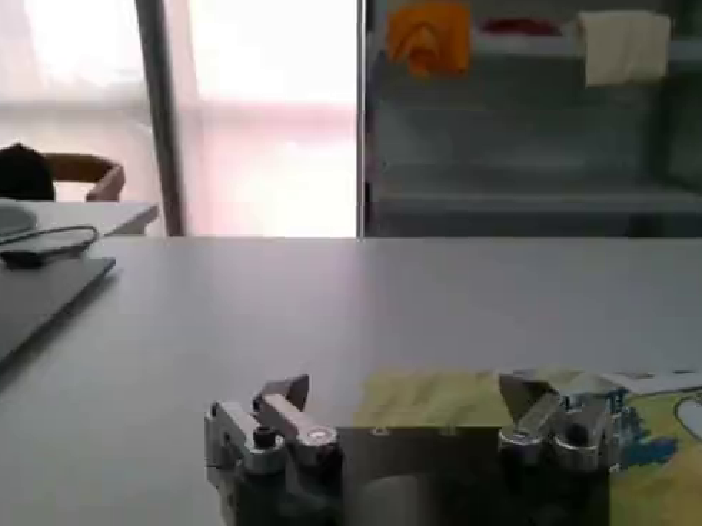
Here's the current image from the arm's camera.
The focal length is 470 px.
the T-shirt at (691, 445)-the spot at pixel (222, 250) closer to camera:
the T-shirt at (691, 445)
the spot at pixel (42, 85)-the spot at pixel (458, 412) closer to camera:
the spot at pixel (458, 412)
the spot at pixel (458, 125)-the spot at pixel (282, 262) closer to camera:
the spot at pixel (282, 262)
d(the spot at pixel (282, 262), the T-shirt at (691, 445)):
0.400 metres
